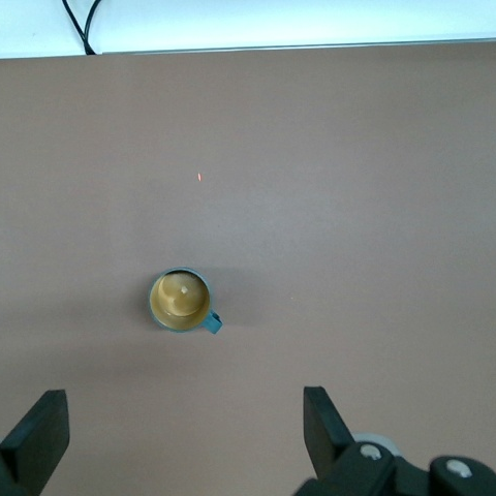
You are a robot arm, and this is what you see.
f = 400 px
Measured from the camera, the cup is 599 millimeters away.
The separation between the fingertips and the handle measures 363 millimeters.
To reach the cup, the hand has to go left.
